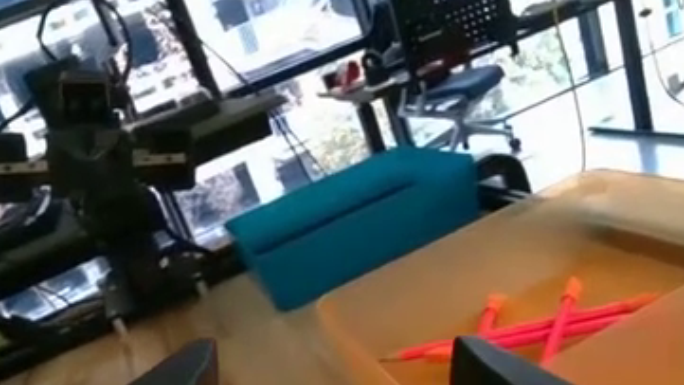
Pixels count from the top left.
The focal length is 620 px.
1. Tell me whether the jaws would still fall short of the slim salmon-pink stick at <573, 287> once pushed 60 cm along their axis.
No
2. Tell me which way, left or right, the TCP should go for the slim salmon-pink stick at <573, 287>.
Right
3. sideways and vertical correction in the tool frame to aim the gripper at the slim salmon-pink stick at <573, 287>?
Right by 18.7 cm / down by 11.2 cm
